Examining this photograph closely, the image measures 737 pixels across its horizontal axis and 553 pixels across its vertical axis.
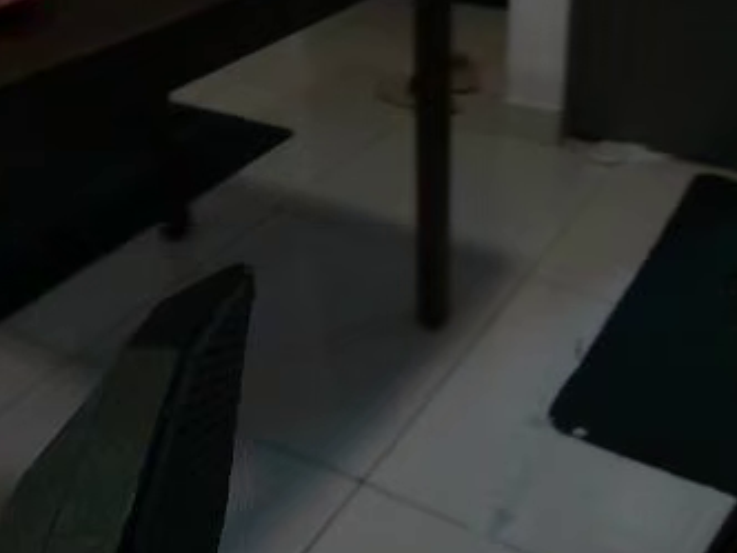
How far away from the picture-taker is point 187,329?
9.0 cm

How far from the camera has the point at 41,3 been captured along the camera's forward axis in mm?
815

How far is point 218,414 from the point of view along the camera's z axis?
0.300 feet

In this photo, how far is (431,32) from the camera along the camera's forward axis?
120.2cm

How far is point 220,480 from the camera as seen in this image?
0.09 m

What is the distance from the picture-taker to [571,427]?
1.27 m

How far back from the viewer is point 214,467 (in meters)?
0.09

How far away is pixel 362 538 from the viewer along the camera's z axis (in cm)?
113.1

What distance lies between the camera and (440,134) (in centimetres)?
129.7
